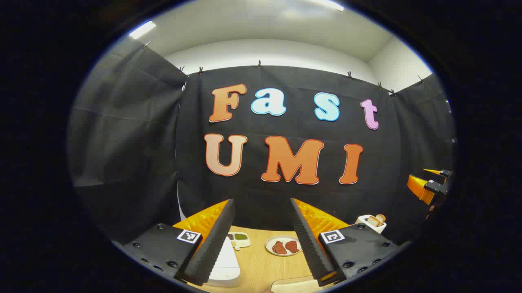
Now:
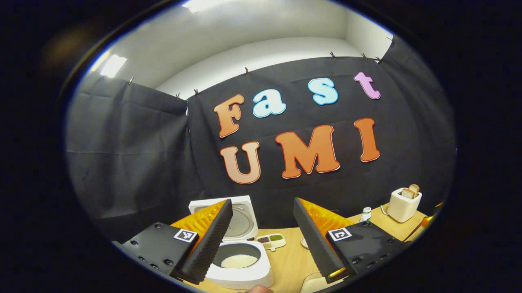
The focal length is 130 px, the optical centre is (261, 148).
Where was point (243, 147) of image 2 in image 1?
[229, 138]
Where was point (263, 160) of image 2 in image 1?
[246, 156]
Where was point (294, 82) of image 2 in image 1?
[301, 89]
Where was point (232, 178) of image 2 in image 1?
[209, 167]
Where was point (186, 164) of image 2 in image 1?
[166, 142]
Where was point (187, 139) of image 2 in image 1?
[175, 116]
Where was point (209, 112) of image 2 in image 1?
[206, 93]
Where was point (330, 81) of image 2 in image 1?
[337, 99]
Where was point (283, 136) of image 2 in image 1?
[273, 139]
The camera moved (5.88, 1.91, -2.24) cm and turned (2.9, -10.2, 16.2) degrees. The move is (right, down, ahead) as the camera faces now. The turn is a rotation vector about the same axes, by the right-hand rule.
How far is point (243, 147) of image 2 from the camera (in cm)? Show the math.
Same point in image 1: (229, 138)
Lens distortion: small
Without the rotation = (229, 138) rotated by (-2.9, 10.2, -16.2) degrees = (252, 151)
Disparity in x = 252 - 243 = 9 px, too small to triangulate
Estimated depth ≈ 89.3 cm
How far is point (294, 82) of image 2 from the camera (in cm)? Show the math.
Same point in image 1: (301, 89)
Lens distortion: too large to triangulate
Estimated depth ≈ 78.8 cm
